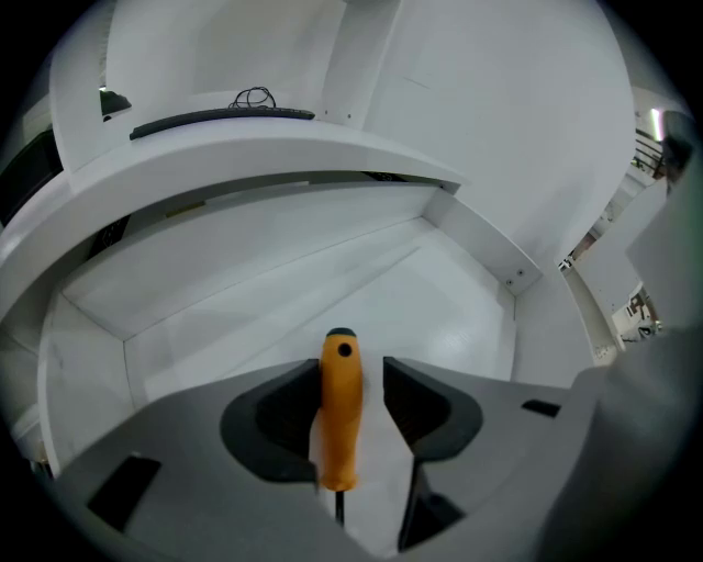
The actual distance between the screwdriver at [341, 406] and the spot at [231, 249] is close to 0.14 m.
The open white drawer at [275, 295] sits 0.14 m from the camera.
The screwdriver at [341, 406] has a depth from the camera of 0.09 m.
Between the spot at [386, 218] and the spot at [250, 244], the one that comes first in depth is the spot at [250, 244].
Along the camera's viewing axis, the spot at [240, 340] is 0.11 m out.
